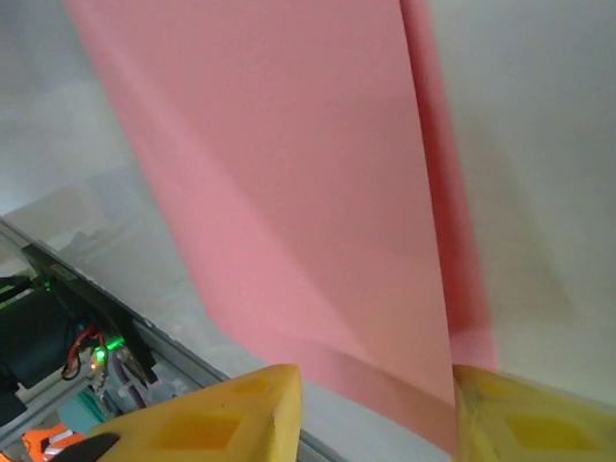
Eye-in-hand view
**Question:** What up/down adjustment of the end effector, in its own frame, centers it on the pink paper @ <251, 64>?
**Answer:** The TCP, moving up or down in gripper coordinates to center on the pink paper @ <251, 64>, needs to go 6.1 centimetres up.

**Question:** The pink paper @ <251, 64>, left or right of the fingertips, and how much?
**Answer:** Roughly 2.3 centimetres to the left for the pink paper @ <251, 64>.

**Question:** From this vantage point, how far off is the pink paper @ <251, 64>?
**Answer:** 8.5 centimetres or so.

